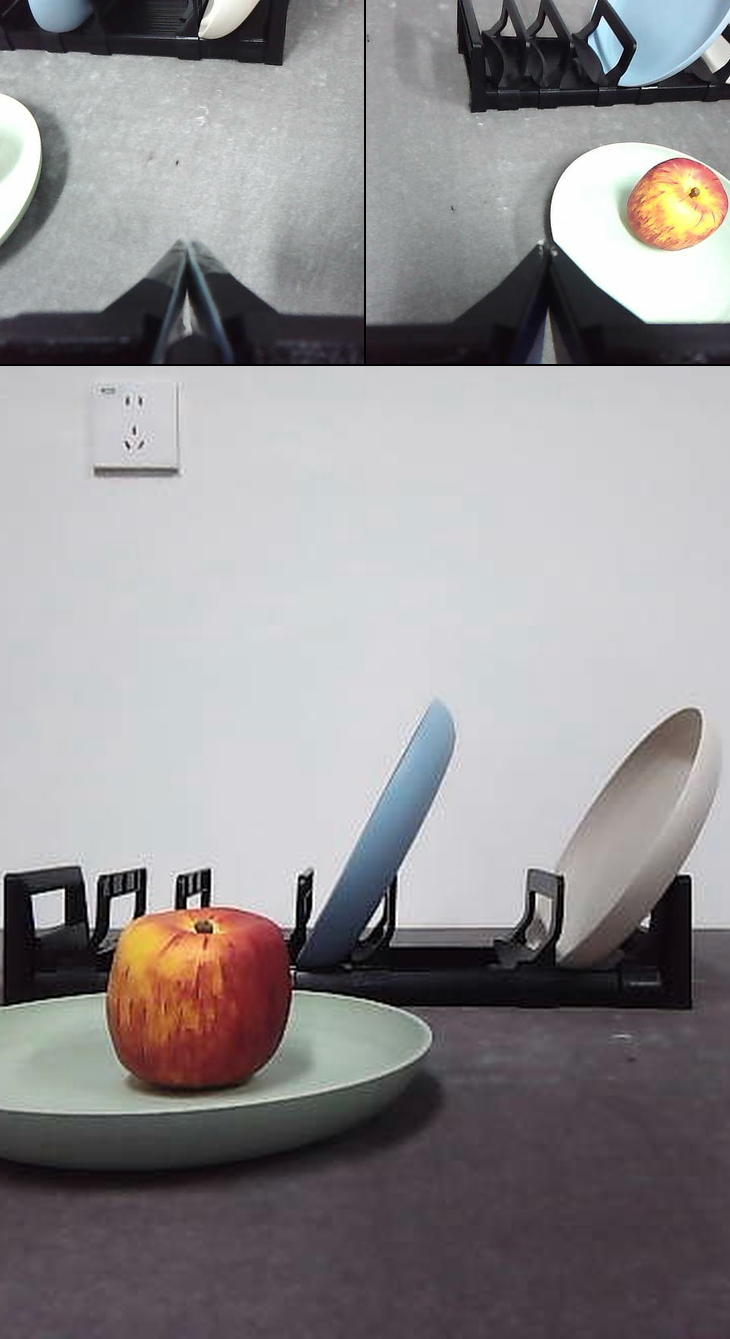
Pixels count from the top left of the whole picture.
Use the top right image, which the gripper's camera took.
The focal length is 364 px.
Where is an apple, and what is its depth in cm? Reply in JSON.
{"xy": [678, 203], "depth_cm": 28.2}
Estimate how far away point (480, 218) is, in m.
0.311
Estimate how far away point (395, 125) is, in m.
0.356
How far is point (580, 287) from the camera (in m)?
0.094
